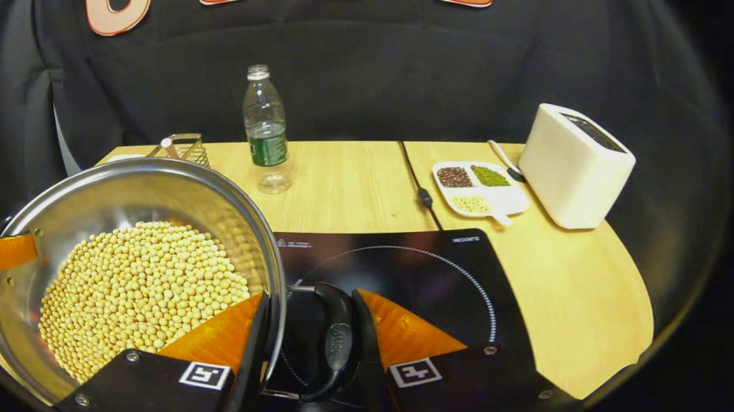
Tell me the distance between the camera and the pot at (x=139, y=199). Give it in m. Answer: The pot at (x=139, y=199) has a depth from the camera of 0.201 m.
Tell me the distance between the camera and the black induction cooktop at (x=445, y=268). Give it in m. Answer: The black induction cooktop at (x=445, y=268) has a depth from the camera of 0.290 m.
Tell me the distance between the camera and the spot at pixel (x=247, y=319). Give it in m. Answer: The spot at pixel (x=247, y=319) has a depth from the camera of 0.110 m.
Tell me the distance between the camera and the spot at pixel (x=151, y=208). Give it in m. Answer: The spot at pixel (x=151, y=208) has a depth from the camera of 0.208 m.
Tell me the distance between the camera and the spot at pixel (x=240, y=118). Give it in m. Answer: The spot at pixel (x=240, y=118) has a depth from the camera of 0.623 m.
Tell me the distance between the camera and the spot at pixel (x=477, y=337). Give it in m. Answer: The spot at pixel (x=477, y=337) has a depth from the camera of 0.222 m.
